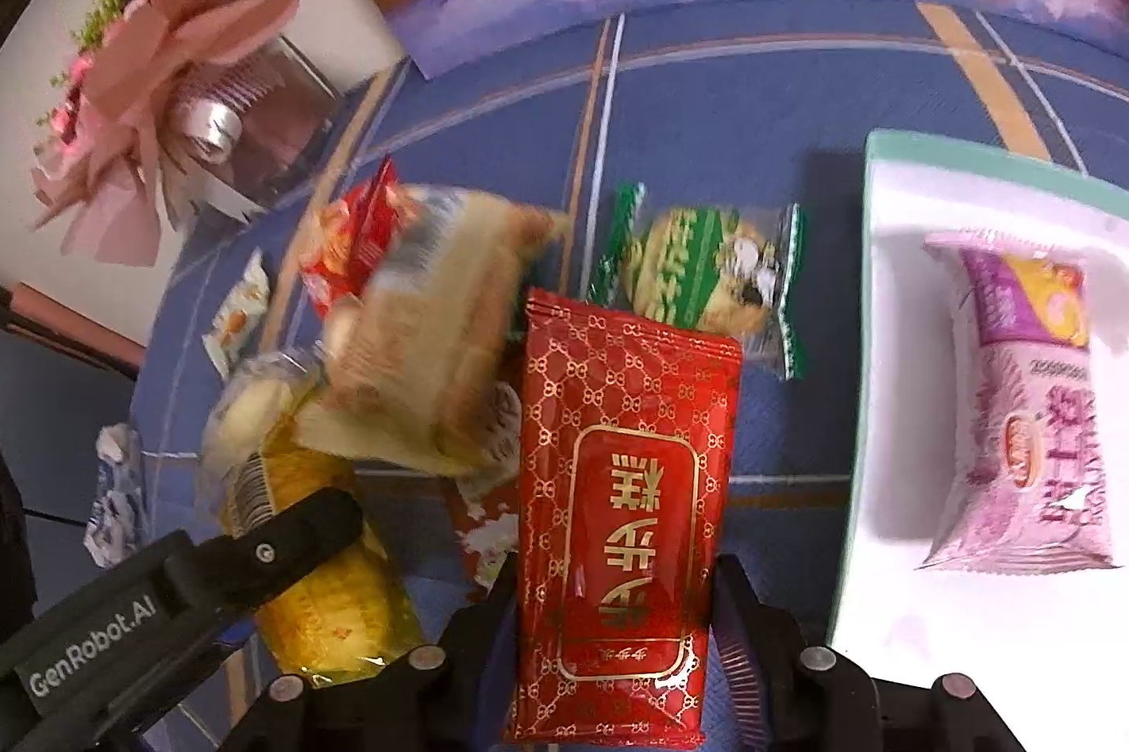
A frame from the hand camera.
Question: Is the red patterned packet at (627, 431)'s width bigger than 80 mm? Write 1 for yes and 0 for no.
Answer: 0

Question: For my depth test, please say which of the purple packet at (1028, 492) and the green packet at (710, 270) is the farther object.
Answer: green packet

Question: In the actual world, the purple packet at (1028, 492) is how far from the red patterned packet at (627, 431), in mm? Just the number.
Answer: 103

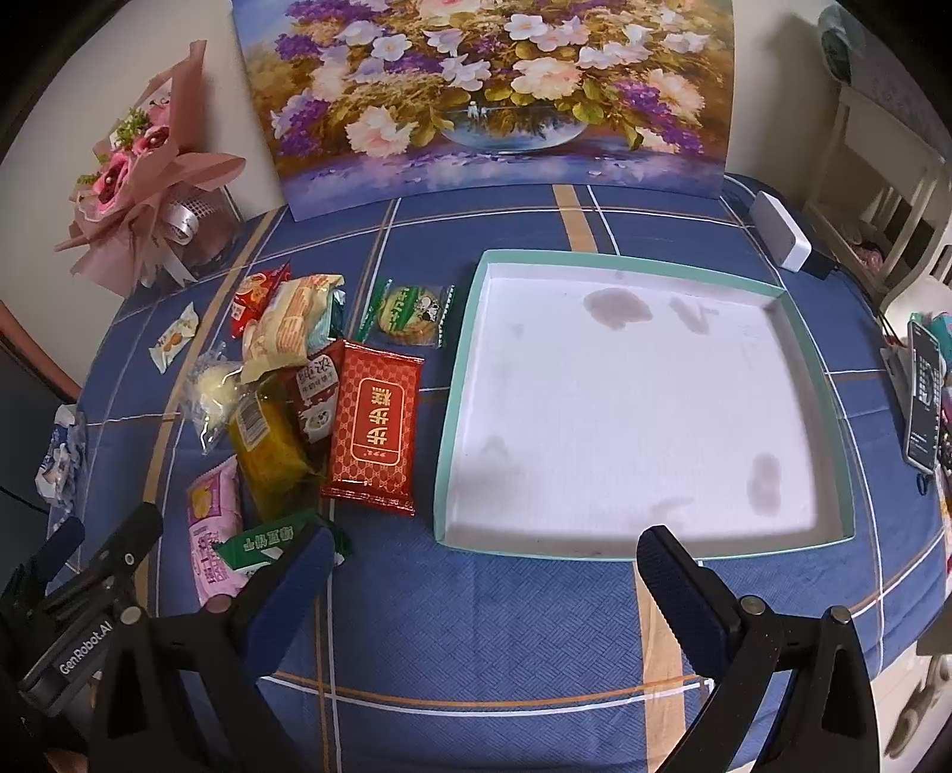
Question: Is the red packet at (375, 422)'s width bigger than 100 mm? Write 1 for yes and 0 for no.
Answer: 0

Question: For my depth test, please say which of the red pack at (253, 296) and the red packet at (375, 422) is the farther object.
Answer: red pack

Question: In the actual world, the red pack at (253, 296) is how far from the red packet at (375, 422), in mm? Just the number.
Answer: 187

